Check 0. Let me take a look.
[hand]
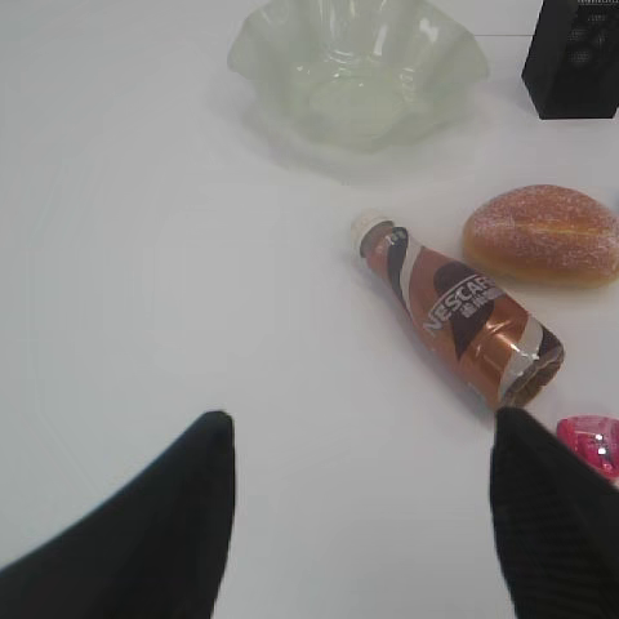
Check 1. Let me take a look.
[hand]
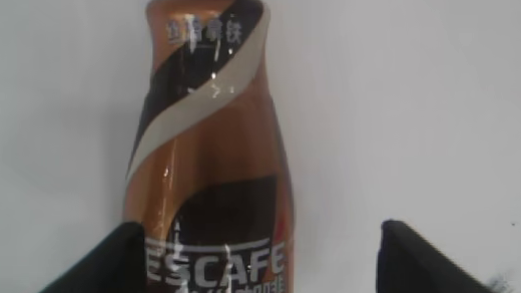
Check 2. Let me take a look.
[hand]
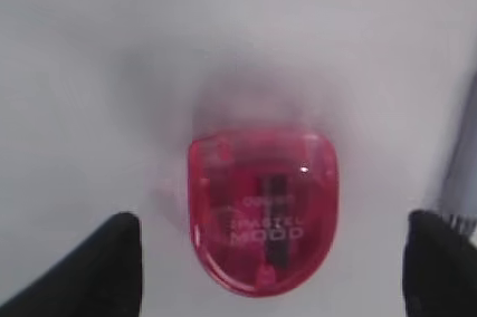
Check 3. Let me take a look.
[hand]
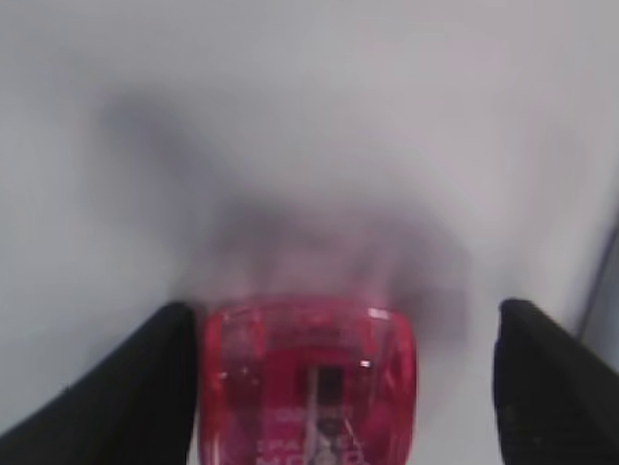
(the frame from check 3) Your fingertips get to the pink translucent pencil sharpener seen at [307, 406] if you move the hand 6 mm left, 3 mm down and 11 mm back.
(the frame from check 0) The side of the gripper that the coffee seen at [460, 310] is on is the right.
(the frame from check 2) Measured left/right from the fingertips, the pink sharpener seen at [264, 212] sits 2 mm left.
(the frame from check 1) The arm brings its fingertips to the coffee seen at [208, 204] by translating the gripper 15 mm left, 2 mm up and 22 mm forward.
